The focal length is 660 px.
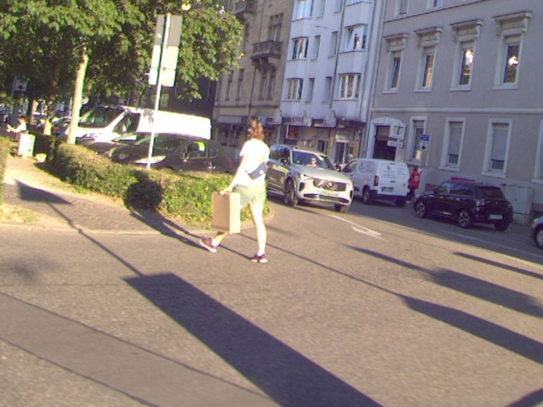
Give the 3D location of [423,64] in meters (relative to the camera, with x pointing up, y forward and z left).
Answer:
(6.65, 32.00, -7.59)

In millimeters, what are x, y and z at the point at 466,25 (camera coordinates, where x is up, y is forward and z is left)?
(7637, 28439, -8707)

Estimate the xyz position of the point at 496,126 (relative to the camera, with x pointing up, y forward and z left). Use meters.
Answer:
(3.09, 26.81, -9.41)

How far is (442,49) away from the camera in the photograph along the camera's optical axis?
99.8 feet

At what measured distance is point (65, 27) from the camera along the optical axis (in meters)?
16.0

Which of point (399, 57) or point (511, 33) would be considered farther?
point (399, 57)

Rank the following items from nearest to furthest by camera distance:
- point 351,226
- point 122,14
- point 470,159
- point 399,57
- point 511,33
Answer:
point 351,226 < point 122,14 < point 511,33 < point 470,159 < point 399,57

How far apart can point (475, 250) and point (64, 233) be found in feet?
31.4

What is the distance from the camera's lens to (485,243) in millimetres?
17043

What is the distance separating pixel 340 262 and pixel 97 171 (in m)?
5.52

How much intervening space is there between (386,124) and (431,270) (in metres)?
24.9

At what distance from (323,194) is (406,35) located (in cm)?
1716

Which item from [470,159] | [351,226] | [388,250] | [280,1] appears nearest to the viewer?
[388,250]

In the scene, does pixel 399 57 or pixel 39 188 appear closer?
pixel 39 188

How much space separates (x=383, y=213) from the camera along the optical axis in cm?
2355

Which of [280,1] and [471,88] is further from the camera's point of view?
[280,1]

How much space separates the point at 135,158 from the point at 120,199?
415cm

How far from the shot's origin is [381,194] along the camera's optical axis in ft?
86.8

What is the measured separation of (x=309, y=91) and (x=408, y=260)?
110 ft

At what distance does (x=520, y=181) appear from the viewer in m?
25.1

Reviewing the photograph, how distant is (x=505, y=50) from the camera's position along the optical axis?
26.6 m

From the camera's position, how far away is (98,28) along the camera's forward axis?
1548cm

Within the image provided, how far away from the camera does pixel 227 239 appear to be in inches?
337
